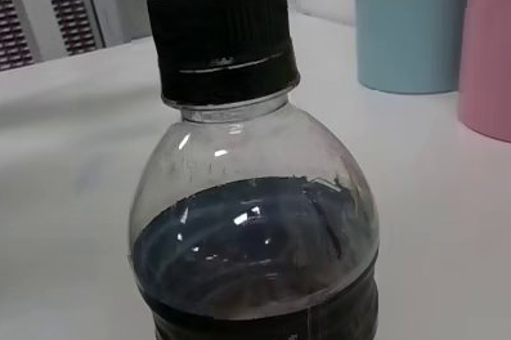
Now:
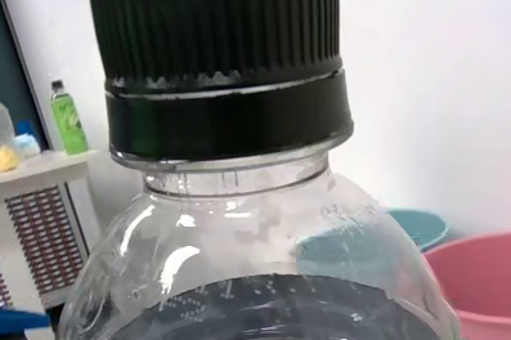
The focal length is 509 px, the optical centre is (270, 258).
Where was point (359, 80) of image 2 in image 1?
out of view
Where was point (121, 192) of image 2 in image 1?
out of view
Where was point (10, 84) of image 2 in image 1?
out of view
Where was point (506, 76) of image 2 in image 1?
out of view
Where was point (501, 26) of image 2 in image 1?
out of view
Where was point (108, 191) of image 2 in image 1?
out of view
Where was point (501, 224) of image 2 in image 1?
out of view
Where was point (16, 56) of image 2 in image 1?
out of view
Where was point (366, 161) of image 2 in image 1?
out of view
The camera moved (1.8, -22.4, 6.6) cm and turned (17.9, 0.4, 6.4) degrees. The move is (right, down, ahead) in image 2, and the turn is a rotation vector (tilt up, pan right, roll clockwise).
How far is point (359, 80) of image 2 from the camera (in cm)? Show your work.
Same point in image 1: out of view, so can't triangulate
Depth by eye ≈ 59.6 cm
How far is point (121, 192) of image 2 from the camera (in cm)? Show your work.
Same point in image 1: out of view, so can't triangulate
Depth by eye ≈ 194.6 cm
